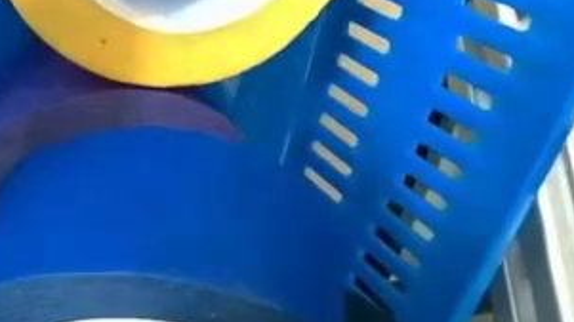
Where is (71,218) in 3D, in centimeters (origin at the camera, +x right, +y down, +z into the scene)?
(-2.7, 0.7, 7.6)

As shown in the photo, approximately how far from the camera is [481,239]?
0.355 feet

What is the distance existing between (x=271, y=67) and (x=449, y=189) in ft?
0.155

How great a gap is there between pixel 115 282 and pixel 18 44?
63 millimetres

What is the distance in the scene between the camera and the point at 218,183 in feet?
0.275

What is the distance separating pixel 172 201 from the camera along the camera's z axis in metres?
0.079

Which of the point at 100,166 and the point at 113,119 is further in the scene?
the point at 113,119

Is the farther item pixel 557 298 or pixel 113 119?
pixel 557 298

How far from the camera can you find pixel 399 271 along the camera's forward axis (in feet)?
0.397

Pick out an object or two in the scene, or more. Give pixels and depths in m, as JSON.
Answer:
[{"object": "blue roll", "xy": [134, 252], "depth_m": 0.071}, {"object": "yellow roll", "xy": [172, 42], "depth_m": 0.104}]

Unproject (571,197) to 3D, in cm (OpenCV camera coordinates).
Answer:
(5.9, 0.8, 13.4)

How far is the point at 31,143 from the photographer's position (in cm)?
10.1

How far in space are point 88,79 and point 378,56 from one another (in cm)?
5.6

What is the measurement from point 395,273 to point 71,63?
0.072 metres

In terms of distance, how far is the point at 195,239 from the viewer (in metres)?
0.075

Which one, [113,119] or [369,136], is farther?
[369,136]

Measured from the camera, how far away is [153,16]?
10.3 centimetres

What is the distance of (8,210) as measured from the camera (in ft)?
0.275
